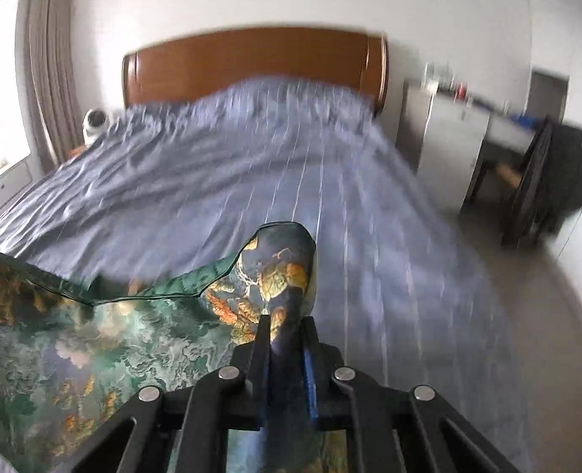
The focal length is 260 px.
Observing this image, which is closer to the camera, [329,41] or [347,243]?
[347,243]

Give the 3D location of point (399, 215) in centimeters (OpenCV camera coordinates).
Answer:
(22.7, -4.5, 51.2)

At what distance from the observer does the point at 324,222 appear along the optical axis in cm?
49.4

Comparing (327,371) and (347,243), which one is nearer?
(327,371)

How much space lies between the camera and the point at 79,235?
44.5cm

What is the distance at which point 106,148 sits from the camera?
102.4cm

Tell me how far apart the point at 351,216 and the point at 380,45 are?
5.272 ft

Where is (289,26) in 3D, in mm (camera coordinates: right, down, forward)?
(4, -1435, 1347)

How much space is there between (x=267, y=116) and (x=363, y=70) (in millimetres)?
844

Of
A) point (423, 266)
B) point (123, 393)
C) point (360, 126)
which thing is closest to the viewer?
point (123, 393)

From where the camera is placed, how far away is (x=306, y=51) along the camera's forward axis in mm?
1415

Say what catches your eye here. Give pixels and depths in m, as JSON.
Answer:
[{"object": "white bedside cabinet", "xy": [447, 142], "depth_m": 1.361}, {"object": "brown wooden headboard", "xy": [248, 66], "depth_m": 1.470}]

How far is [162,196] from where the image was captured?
59.0 cm

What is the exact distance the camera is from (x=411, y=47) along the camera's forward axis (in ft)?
4.671

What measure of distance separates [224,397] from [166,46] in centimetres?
214.9

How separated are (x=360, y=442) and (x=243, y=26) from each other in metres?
2.025

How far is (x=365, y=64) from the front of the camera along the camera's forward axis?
1.436m

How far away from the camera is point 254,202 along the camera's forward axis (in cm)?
56.0
